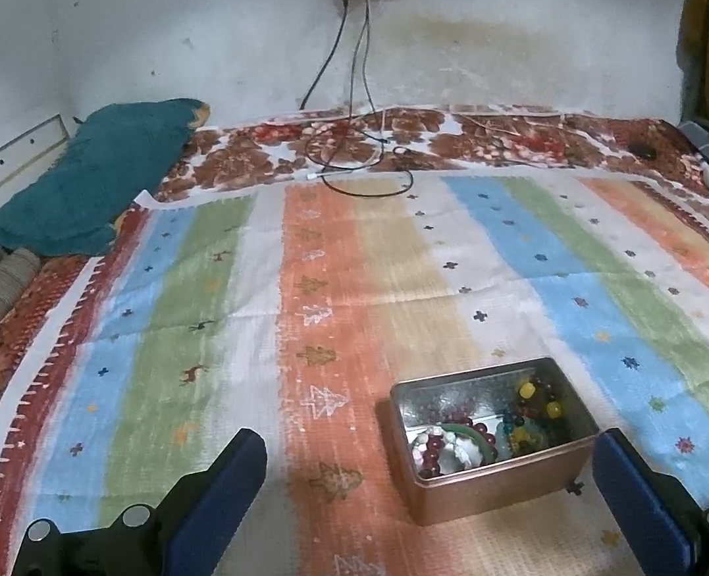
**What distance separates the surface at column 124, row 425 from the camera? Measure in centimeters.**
It's about 34.9 centimeters away.

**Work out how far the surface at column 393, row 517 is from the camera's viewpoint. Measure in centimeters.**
Looks like 26.5 centimeters.

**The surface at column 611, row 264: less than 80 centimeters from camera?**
yes

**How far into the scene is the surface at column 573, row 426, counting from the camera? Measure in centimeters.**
The surface at column 573, row 426 sits about 27.0 centimeters away.

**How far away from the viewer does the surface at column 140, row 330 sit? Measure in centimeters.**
About 47.2 centimeters from the camera.

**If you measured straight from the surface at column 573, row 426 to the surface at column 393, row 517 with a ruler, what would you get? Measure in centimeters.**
15.8 centimeters

